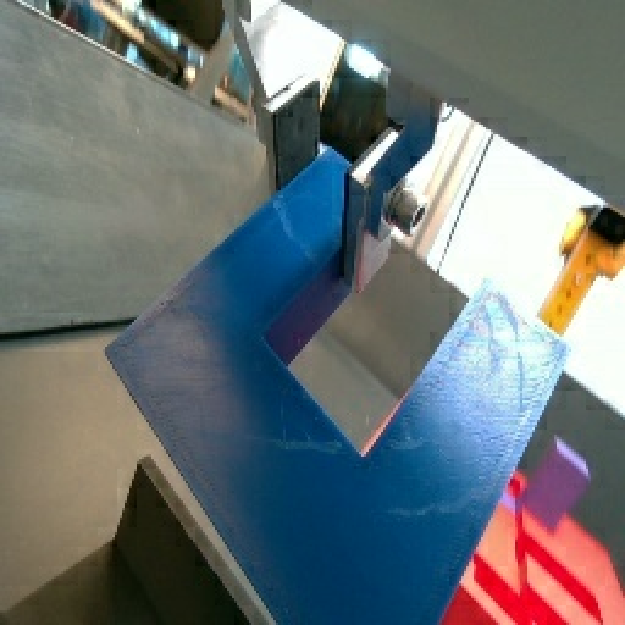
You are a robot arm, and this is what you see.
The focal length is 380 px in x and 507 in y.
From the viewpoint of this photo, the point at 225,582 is 17 centimeters away.
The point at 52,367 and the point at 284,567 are 23 centimeters apart.
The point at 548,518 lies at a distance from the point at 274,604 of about 35 centimeters.
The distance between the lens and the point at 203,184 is 47 centimeters.
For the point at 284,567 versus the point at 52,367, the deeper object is the point at 52,367.
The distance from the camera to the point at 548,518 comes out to 36 centimeters.
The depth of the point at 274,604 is 12 centimeters.
